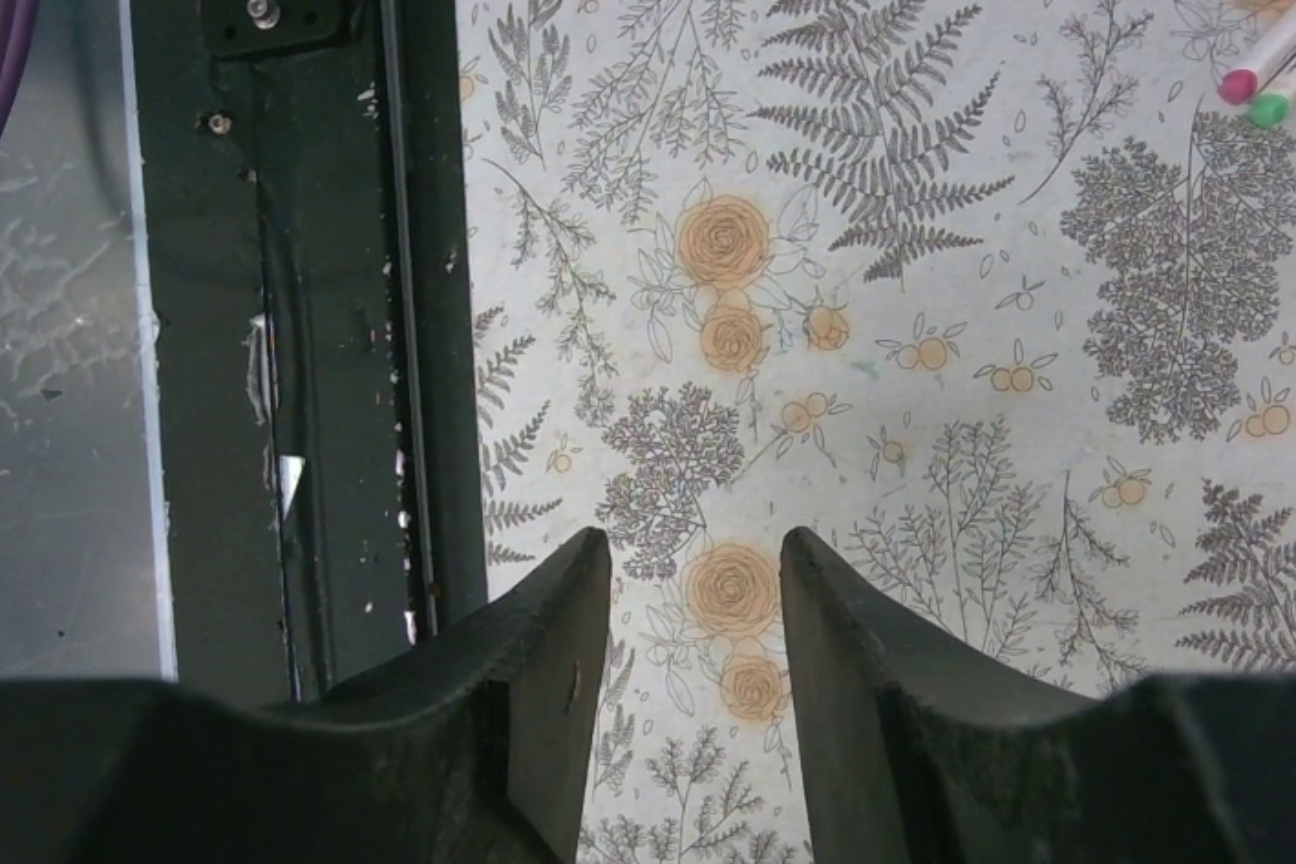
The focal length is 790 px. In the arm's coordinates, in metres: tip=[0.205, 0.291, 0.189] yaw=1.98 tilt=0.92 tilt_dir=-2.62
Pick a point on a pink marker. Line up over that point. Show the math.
Pink marker: pixel (1236, 83)
Spot straight below the gripper: (764, 505)
Offset right in the image ≈ 0.182 m
Offset up in the image ≈ 0.161 m
Image right, in the arm's axes = (cos(yaw), sin(yaw)) = (cos(1.98), sin(1.98)) = (-0.398, 0.917)
Image up, in the arm's axes = (-sin(yaw), cos(yaw)) = (-0.917, -0.398)
Move = offset right × image right + offset up × image up = 0.182 × (-0.398, 0.917) + 0.161 × (-0.917, -0.398) = (-0.220, 0.103) m
New position = tip + move = (0.205, 0.291) + (-0.220, 0.103) = (-0.015, 0.394) m
Distance to move = √((-0.220)² + 0.103²) = 0.243 m
Lined up to begin with (within 0.02 m)? 0.243 ≥ 0.02, so no
